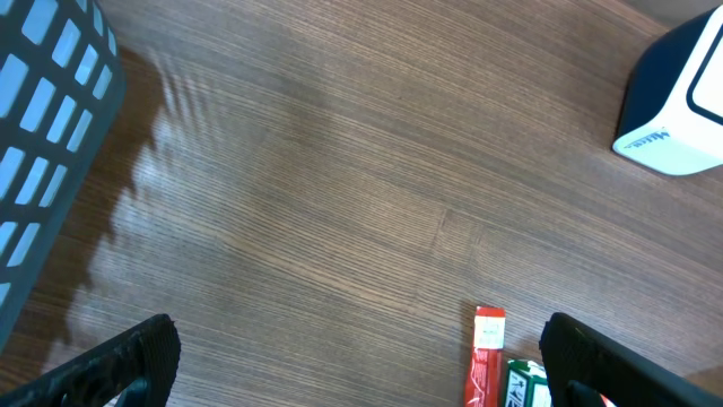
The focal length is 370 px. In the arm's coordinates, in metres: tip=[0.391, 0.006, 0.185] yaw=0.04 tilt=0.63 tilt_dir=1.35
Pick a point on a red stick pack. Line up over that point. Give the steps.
Red stick pack: pixel (486, 365)
Going straight down, the gripper lands at: (314, 284)
Offset right in the picture ≈ 0.141 m
Offset up in the picture ≈ -0.067 m
Picture right, in the arm's axes = (cos(yaw), sin(yaw)) = (cos(0.04), sin(0.04)) = (0.999, 0.040)
Picture up, in the arm's axes = (-sin(yaw), cos(yaw)) = (-0.040, 0.999)
Move = offset right × picture right + offset up × picture up = 0.141 × (0.999, 0.040) + (-0.067) × (-0.040, 0.999) = (0.144, -0.061) m
New position = tip + move = (0.391, 0.006) + (0.144, -0.061) = (0.535, -0.055) m
Distance to move = √(0.144² + (-0.061)²) = 0.156 m
Lined up already (within 0.02 m)? 0.156 ≥ 0.02, so no
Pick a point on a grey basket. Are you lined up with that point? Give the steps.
Grey basket: pixel (61, 74)
Going straight down, the gripper lands at: (314, 284)
Offset right in the picture ≈ -0.141 m
Offset up in the picture ≈ 0.114 m
Picture right, in the arm's axes = (cos(yaw), sin(yaw)) = (cos(0.04), sin(0.04)) = (0.999, 0.040)
Picture up, in the arm's axes = (-sin(yaw), cos(yaw)) = (-0.040, 0.999)
Move = offset right × picture right + offset up × picture up = -0.141 × (0.999, 0.040) + 0.114 × (-0.040, 0.999) = (-0.145, 0.108) m
New position = tip + move = (0.391, 0.006) + (-0.145, 0.108) = (0.246, 0.114) m
Distance to move = √((-0.145)² + 0.108²) = 0.181 m
Lined up (within 0.02 m)? 0.181 ≥ 0.02, so no
